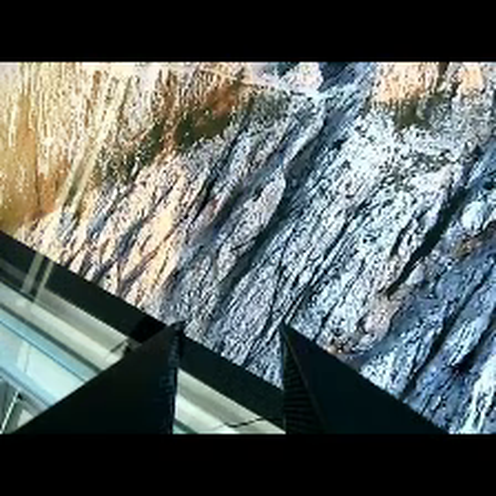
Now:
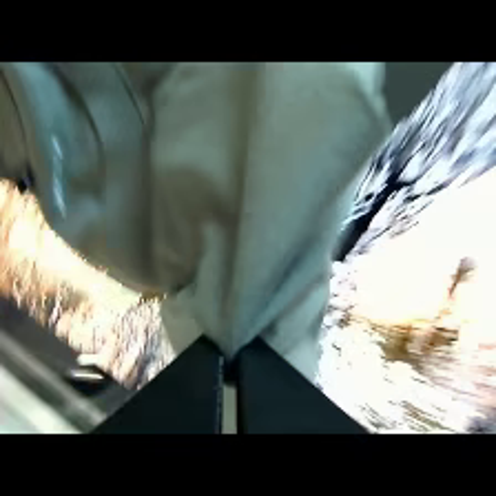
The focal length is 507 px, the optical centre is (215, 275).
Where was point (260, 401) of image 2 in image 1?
on the gripper
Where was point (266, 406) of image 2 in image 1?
on the gripper
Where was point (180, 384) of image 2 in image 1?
on the gripper
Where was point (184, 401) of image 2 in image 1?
on the gripper
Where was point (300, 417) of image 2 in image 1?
on the gripper
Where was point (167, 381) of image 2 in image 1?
on the gripper
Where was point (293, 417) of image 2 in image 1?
on the gripper
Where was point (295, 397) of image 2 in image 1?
on the gripper
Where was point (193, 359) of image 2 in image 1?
on the gripper
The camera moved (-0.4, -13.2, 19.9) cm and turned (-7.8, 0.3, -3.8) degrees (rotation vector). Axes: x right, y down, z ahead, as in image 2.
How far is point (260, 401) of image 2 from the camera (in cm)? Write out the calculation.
Same point in image 1: it moves with the camera, so can't triangulate
Depth by eye ≈ 11.1 cm
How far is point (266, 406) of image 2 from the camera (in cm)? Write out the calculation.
Same point in image 1: it moves with the camera, so can't triangulate
Depth by eye ≈ 10.9 cm
